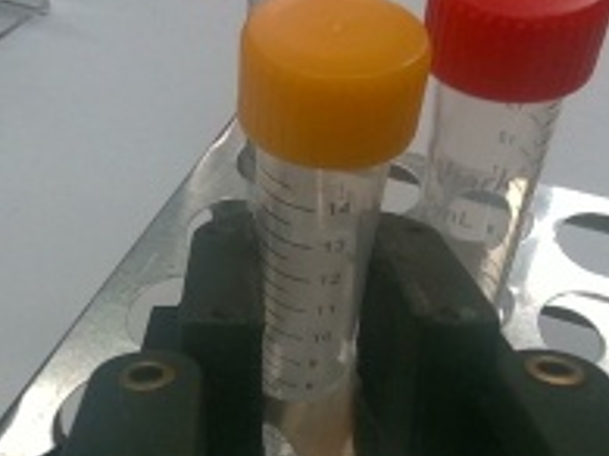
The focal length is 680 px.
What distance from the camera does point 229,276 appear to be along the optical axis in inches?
3.26

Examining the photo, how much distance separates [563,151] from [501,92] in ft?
0.68

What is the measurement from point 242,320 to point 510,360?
0.098ft

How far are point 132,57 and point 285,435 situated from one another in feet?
0.88

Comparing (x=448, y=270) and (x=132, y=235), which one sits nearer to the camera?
(x=448, y=270)

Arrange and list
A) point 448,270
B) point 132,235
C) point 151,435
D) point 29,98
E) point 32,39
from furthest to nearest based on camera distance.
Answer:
point 32,39 > point 29,98 > point 132,235 > point 448,270 > point 151,435

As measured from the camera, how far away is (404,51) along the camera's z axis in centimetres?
6.1

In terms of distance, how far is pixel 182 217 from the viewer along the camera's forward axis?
0.14 m

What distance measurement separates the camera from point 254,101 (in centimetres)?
6.2

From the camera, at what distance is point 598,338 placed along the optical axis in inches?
4.80

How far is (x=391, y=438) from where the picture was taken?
8.4 centimetres

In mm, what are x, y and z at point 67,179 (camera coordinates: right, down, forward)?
(-93, -19, 262)

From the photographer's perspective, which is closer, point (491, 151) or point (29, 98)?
point (491, 151)

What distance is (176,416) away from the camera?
6.5 cm

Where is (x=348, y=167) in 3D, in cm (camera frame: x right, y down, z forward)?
(0.4, -0.6, 6.4)

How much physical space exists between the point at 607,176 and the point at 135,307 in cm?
20.4

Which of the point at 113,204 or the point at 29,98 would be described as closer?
the point at 113,204

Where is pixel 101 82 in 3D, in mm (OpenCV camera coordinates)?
(-93, -66, 310)

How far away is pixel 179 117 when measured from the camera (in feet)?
0.95

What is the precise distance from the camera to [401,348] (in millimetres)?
80

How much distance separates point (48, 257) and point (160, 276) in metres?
0.12

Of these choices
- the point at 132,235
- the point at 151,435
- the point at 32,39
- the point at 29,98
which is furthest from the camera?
the point at 32,39

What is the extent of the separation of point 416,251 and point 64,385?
0.06m
